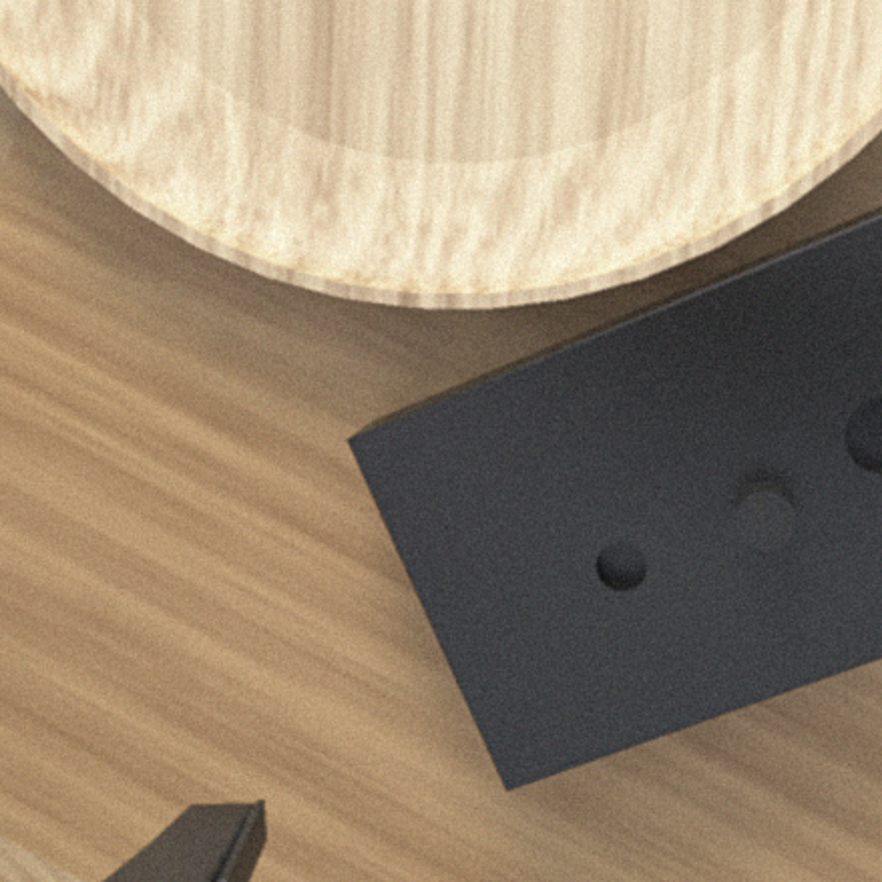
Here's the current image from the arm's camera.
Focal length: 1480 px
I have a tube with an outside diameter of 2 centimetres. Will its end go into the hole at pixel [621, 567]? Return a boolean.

false

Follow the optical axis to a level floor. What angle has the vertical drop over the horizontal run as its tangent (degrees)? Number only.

74

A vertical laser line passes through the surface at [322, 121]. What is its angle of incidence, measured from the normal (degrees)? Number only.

0

